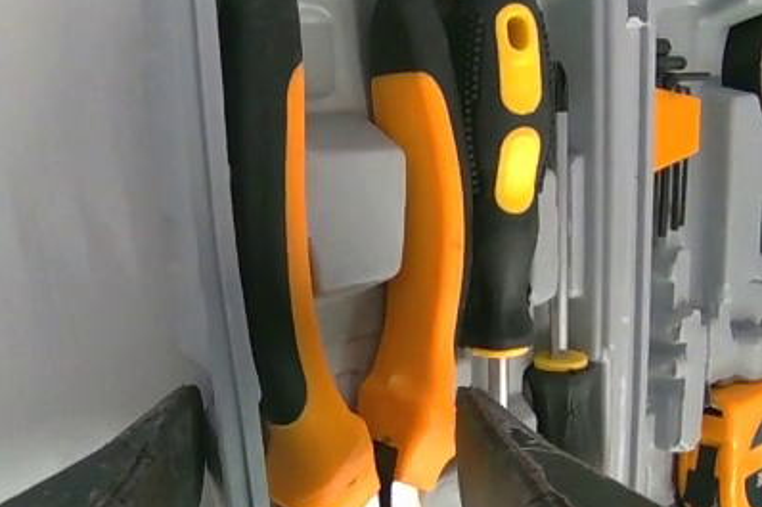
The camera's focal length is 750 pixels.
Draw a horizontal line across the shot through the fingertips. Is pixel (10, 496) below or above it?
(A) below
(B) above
(A) below
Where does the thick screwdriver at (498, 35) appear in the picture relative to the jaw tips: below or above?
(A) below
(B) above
(B) above
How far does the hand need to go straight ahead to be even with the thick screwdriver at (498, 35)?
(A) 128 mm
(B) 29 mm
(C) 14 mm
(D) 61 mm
(D) 61 mm
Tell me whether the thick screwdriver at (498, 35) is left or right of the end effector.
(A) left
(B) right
(B) right
